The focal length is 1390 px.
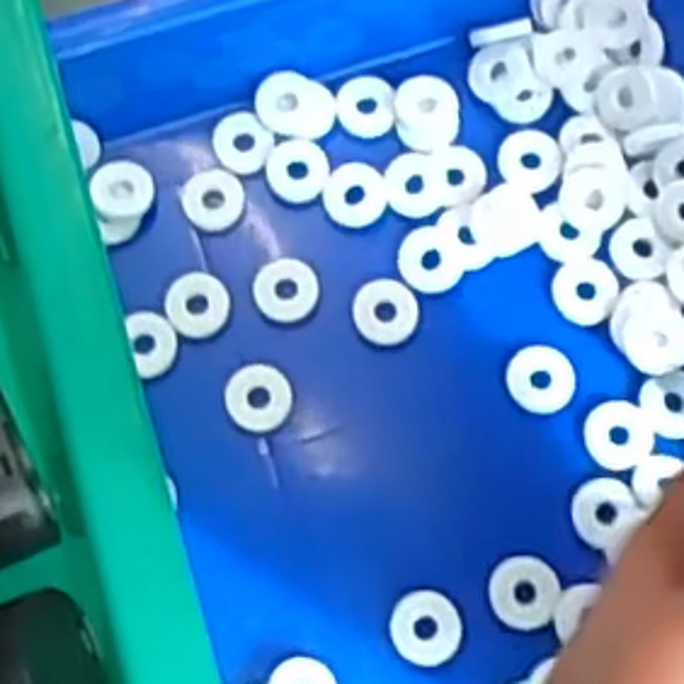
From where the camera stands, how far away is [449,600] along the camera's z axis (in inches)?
10.85

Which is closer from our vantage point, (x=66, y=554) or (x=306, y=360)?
(x=66, y=554)

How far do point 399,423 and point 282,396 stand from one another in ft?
0.08

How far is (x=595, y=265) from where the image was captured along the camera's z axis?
0.960 feet

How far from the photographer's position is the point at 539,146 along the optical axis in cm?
29.8

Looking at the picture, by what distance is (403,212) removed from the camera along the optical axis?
29.4cm

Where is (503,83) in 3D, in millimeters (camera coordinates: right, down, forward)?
(35, -56, 300)

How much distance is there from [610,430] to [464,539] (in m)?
0.04

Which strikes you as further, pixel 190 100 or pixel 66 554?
pixel 190 100

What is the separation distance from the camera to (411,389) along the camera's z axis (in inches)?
11.28

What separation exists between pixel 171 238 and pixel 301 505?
0.06 m

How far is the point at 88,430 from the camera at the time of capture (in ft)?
0.78

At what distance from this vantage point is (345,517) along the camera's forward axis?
0.917 feet

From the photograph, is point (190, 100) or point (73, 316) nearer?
point (73, 316)

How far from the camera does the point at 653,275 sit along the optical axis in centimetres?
29.3

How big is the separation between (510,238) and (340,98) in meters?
0.05

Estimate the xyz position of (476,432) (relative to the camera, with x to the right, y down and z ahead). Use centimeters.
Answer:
(2.7, 1.8, 28.5)

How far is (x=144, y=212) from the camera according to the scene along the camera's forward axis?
0.957ft

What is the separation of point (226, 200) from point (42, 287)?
0.06 m

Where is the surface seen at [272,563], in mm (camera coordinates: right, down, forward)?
(-14, 44, 276)
